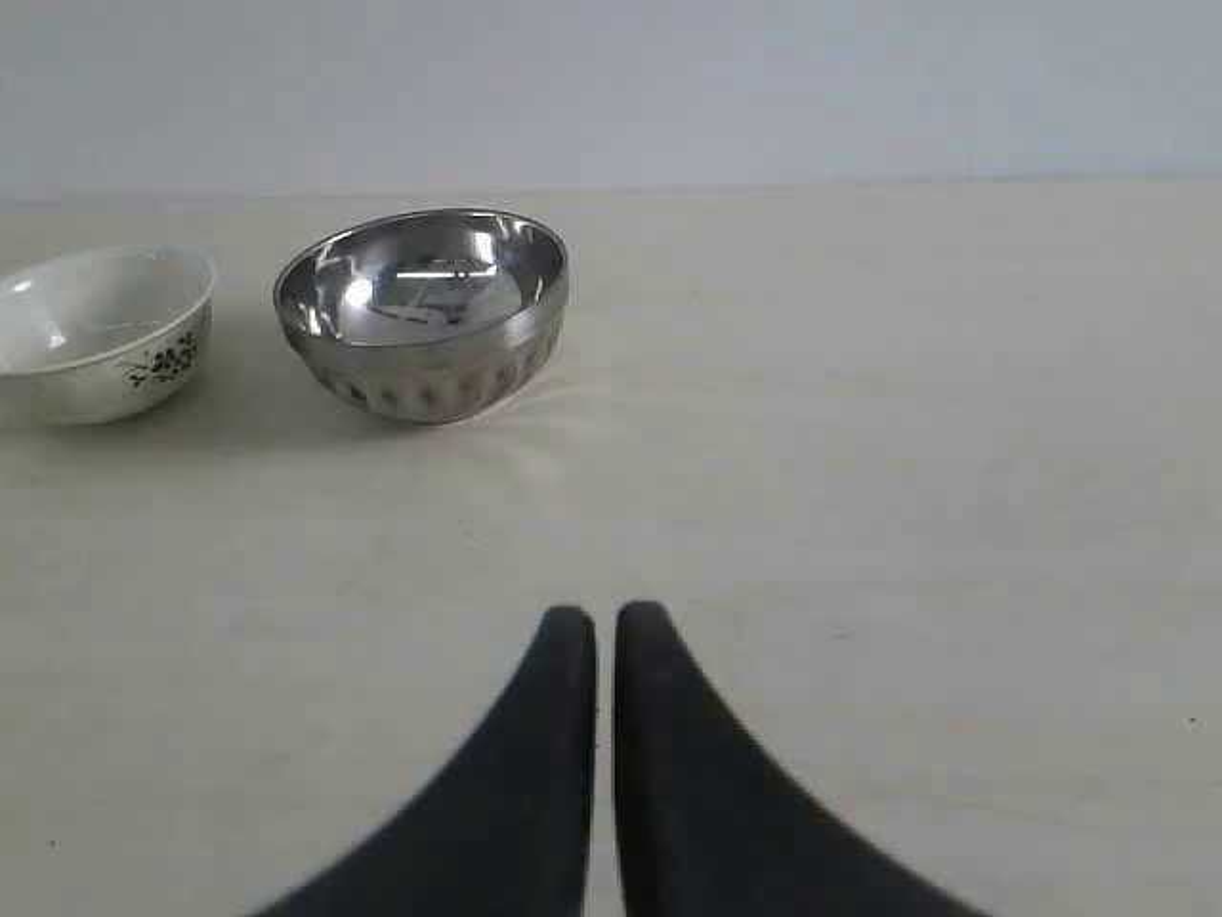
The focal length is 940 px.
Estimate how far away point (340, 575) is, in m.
0.376
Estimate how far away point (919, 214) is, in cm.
61.8
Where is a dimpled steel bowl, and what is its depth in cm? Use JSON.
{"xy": [426, 314], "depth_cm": 47.5}
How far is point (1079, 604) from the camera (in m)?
0.340
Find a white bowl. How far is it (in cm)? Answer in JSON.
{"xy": [104, 325], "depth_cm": 52.3}
